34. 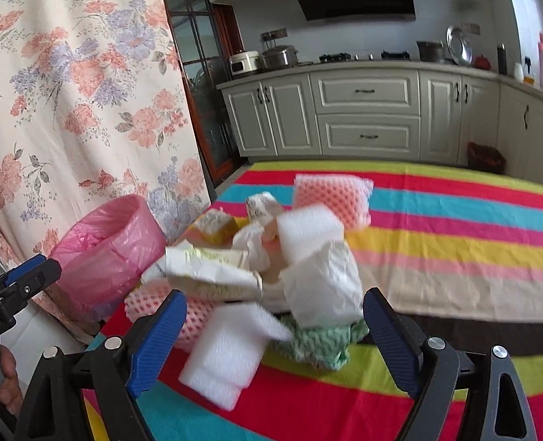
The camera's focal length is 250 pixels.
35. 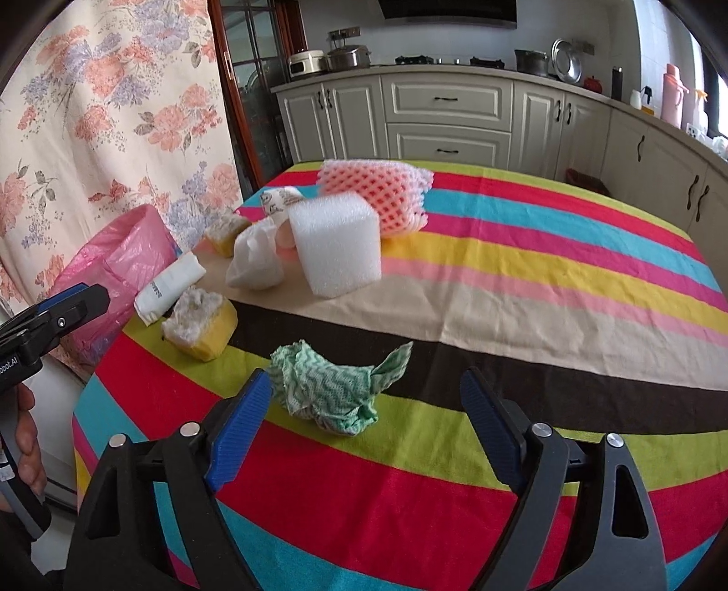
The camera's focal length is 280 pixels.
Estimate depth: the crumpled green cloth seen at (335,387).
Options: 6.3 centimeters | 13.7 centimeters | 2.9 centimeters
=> 13.7 centimeters
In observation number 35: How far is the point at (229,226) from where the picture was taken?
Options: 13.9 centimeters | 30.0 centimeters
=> 30.0 centimeters
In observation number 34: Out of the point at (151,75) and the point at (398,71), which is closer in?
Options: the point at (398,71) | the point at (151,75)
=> the point at (151,75)
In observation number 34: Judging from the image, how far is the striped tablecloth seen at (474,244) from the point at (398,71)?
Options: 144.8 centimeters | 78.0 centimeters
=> 144.8 centimeters
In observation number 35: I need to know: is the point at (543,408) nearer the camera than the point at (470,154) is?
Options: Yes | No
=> Yes
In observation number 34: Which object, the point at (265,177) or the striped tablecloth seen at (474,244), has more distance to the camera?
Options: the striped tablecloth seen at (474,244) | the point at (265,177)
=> the point at (265,177)
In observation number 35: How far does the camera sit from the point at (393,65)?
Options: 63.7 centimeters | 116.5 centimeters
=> 116.5 centimeters
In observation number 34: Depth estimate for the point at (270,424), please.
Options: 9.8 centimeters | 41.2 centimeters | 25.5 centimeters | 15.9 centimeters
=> 15.9 centimeters
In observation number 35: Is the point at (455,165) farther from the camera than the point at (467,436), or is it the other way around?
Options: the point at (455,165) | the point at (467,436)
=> the point at (455,165)
